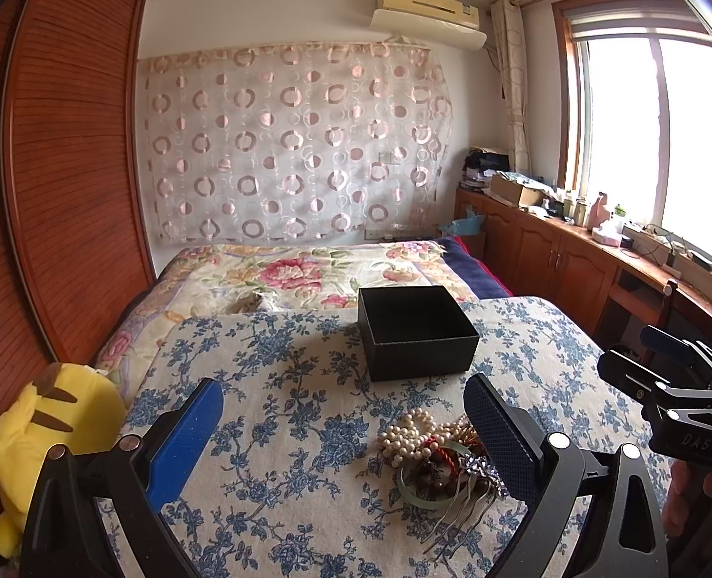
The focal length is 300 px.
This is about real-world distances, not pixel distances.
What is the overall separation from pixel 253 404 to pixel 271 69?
2122 millimetres

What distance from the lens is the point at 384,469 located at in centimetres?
23.3

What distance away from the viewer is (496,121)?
2.030 m

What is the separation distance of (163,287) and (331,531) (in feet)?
3.734

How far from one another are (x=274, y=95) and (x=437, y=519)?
2207 millimetres

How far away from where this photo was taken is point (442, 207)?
2268mm

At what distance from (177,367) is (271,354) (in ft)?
0.428

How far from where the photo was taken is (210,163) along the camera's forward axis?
1.785 metres

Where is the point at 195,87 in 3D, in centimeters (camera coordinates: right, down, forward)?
(-108.2, -140.1, 150.5)

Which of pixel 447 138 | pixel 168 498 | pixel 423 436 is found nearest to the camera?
pixel 168 498

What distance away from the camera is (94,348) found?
67.1cm

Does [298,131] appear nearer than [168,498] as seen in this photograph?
No

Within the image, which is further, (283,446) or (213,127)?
(213,127)

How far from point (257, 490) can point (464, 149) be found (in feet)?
8.173

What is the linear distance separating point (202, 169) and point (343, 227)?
113.3cm

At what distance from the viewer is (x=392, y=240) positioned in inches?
89.95

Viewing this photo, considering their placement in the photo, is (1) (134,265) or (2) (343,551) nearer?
(2) (343,551)

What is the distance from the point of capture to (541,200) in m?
1.592

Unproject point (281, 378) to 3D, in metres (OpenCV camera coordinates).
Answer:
(-0.087, 0.105, 0.334)

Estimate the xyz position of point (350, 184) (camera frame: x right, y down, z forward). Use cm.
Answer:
(-3.8, -75.9, 208.4)

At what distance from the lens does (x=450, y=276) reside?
127.6cm

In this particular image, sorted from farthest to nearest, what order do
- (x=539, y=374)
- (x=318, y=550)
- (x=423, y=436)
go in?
(x=539, y=374) > (x=423, y=436) > (x=318, y=550)

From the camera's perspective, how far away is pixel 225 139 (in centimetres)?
173.7
